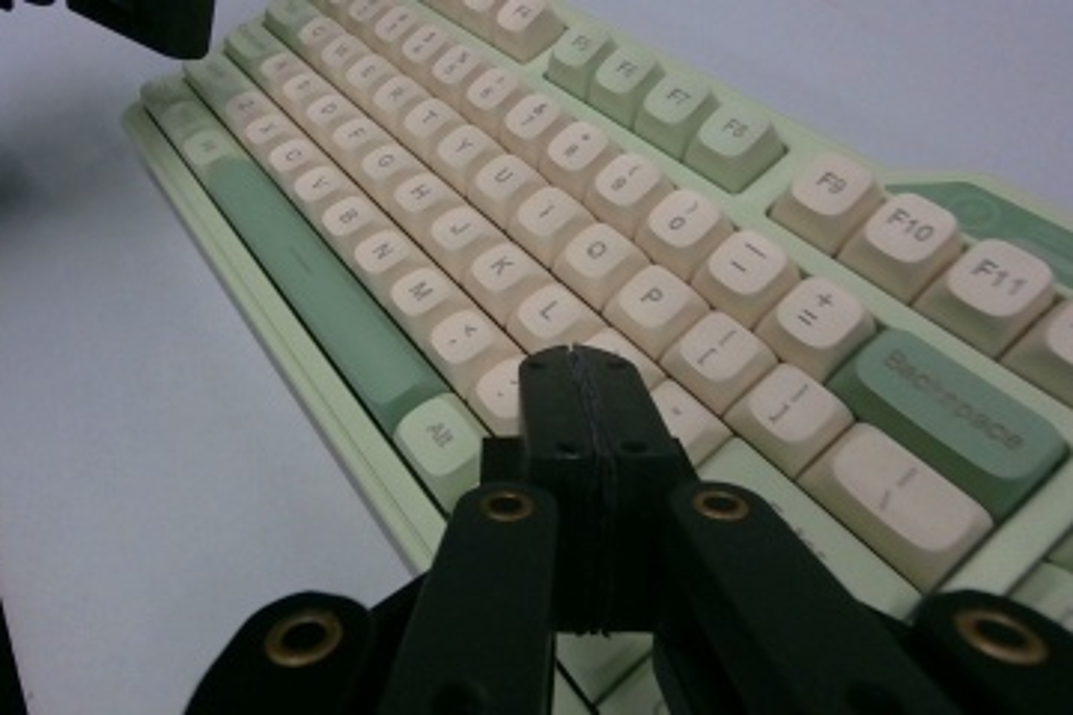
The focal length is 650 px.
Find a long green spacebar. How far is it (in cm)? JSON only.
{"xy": [394, 379], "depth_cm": 15.1}
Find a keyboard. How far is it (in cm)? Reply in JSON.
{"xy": [475, 189], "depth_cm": 17.8}
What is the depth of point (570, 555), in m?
0.074
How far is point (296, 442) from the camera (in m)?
0.180
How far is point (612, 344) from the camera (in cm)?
14.3
